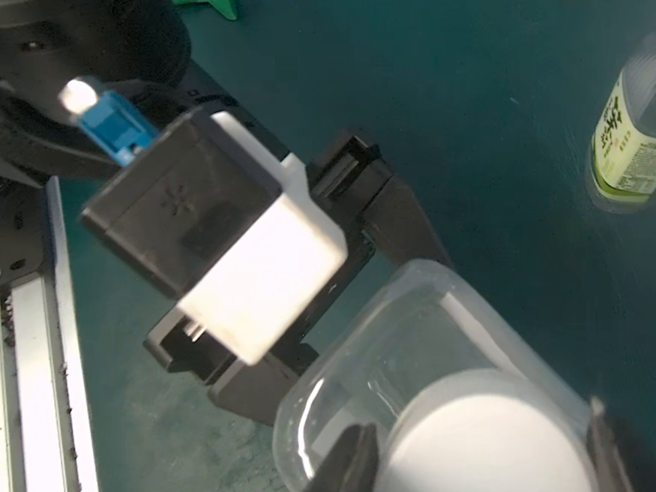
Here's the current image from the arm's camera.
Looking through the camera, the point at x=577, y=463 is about 80 mm away.
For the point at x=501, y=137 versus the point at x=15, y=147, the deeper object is the point at x=501, y=137.
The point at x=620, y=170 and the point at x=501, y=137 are 126 mm apart.
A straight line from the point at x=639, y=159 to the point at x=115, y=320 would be 391 mm long.
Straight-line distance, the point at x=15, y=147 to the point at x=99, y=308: 251 mm.
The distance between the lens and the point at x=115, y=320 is 439 mm.
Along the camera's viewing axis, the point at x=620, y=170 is 308 mm out.
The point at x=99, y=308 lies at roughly 445 mm from the camera.
